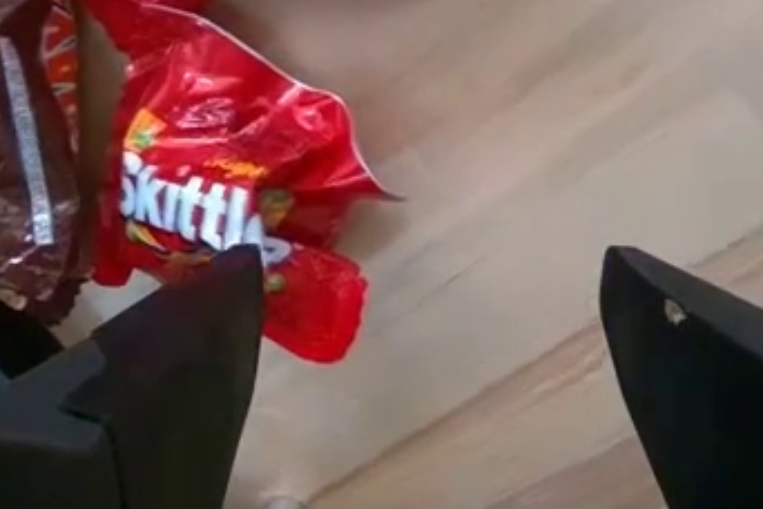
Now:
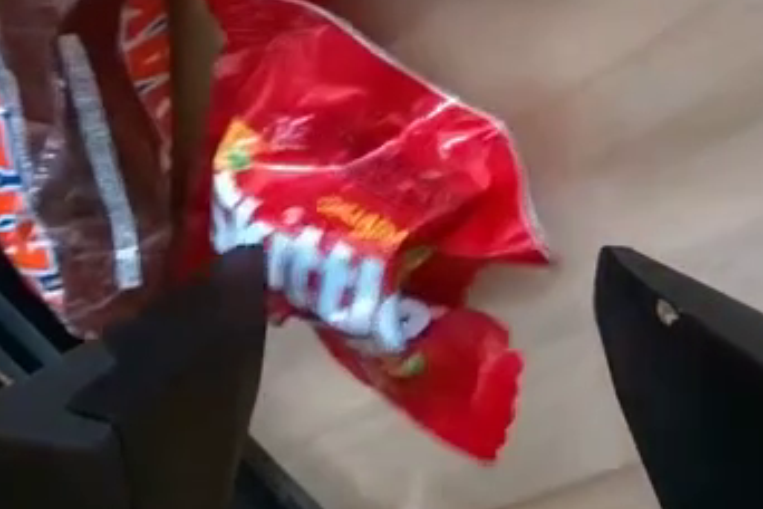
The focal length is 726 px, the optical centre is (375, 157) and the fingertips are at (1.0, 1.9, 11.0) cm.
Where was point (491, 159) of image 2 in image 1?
[333, 119]
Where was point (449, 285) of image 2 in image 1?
[303, 228]
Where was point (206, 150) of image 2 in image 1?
[106, 140]
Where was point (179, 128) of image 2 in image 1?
[83, 131]
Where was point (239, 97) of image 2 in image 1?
[143, 92]
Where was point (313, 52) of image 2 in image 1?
[201, 52]
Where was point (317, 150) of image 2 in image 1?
[205, 127]
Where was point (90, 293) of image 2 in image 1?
[10, 250]
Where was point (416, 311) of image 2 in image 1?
[279, 244]
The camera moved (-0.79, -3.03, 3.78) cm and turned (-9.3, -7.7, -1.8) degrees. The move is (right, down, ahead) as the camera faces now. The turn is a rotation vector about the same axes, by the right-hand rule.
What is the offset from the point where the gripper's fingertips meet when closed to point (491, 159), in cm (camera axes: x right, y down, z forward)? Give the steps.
Same point in image 1: (333, 119)
Lens distortion: small
Without the rotation = (333, 119) rotated by (9.3, 7.7, 1.8) degrees = (434, -1)
Shift in y = -1 - 159 = -160 px
Pixels from centre = -1 - 157 = -158 px
Depth = (focal length · move down - pixels from centre · move ahead) / shift = (726 · (-3.03) - (-158) · 3.78) / (-160) = (-2199.78 - (-597.24)) / (-160) = -1602.54 / (-160) = 10.0 cm
Right of the camera = (x - centre x) · depth / focal length = (491 - 375) · 10.0 / 726 = 1.6 cm
Down from the camera = (y - centre y) · depth / focal length = (159 - 157) · 10.0 / 726 = 0.0 cm
Offset = (right, down, depth) - fingertips = (1.6, 0.0, 10.0) - (1.0, 1.9, 11.0) = (0.6, -1.9, -1.0) cm
Between the fingers? no
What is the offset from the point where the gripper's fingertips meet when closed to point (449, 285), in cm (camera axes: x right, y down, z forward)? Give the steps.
Same point in image 1: (303, 228)
Lens distortion: small
Without the rotation = (303, 228) rotated by (9.3, 7.7, 1.8) degrees = (401, 109)
Shift in y = 109 - 285 = -176 px
Pixels from centre = 109 - 157 = -48 px
Depth = (focal length · move down - pixels from centre · move ahead) / shift = (726 · (-3.03) - (-48) · 3.78) / (-176) = (-2199.78 - (-181.44)) / (-176) = -2018.34 / (-176) = 11.5 cm
Right of the camera = (x - centre x) · depth / focal length = (449 - 375) · 11.5 / 726 = 1.2 cm
Down from the camera = (y - centre y) · depth / focal length = (285 - 157) · 11.5 / 726 = 2.0 cm
Offset = (right, down, depth) - fingertips = (1.2, 2.0, 11.5) - (1.0, 1.9, 11.0) = (0.2, 0.1, 0.5) cm
Between the fingers? yes
